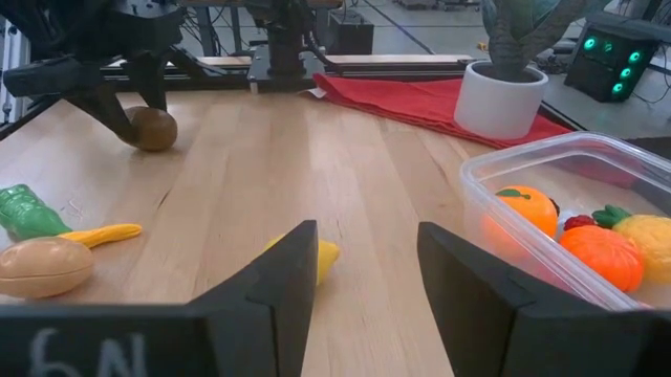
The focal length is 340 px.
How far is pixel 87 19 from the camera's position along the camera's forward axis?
304 mm

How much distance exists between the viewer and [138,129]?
0.377m

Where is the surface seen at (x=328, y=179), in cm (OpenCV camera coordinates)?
(-0.6, -0.7, 36.3)

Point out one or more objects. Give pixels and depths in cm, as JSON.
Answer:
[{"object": "fruit", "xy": [154, 128], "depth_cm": 38.2}]

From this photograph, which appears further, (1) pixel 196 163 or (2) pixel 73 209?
(1) pixel 196 163

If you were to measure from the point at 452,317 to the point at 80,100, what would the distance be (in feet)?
1.238

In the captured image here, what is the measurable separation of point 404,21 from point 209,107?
450.0cm

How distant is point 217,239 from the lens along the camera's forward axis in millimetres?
288

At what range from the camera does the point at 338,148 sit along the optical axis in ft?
1.362

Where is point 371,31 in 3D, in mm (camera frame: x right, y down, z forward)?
(247, -1029, 2270)

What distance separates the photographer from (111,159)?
386 mm

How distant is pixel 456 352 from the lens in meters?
0.080

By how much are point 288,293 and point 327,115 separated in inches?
17.27

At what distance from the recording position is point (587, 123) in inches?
95.78

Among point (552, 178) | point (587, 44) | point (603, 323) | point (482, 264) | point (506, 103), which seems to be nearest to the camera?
point (603, 323)

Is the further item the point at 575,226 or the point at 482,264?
the point at 575,226

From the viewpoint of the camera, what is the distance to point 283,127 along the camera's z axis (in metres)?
0.459

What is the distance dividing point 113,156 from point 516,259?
1.385 feet
